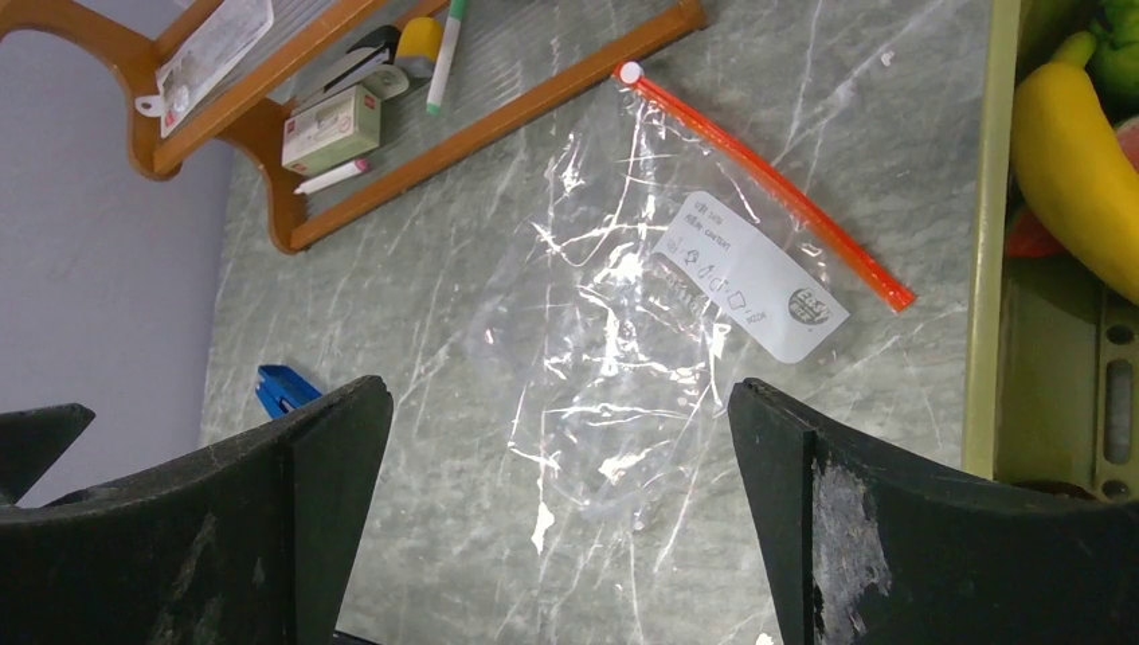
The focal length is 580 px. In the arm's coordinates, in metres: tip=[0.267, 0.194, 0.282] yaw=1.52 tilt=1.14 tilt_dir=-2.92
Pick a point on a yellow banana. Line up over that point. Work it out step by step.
Yellow banana: pixel (1077, 178)
Going straight down, the gripper lands at: (782, 421)
Error right in the image ≈ 0.149 m
Error up in the image ≈ 0.101 m
Image right, in the arm's axes = (cos(yaw), sin(yaw)) = (cos(1.52), sin(1.52)) = (0.051, 0.999)
Image up, in the arm's axes = (-sin(yaw), cos(yaw)) = (-0.999, 0.051)
Move = error right × image right + error up × image up = 0.149 × (0.051, 0.999) + 0.101 × (-0.999, 0.051) = (-0.093, 0.154) m
Target = tip + move = (0.267, 0.194) + (-0.093, 0.154) = (0.174, 0.348) m
Length of the move = √((-0.093)² + 0.154²) = 0.180 m
Already lined up (within 0.02 m)? 0.180 ≥ 0.02, so no
